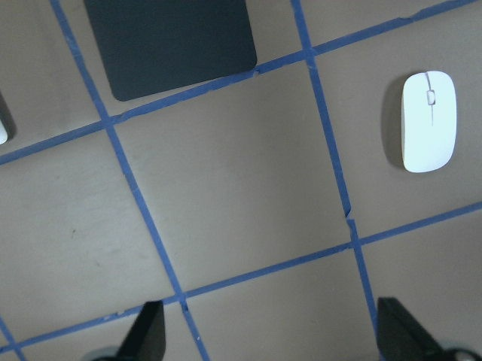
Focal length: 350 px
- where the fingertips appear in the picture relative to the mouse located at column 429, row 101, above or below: below
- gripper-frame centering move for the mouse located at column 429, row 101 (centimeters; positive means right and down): (+19, -12)
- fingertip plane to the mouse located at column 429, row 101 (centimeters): 23
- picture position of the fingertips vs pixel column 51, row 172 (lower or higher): lower
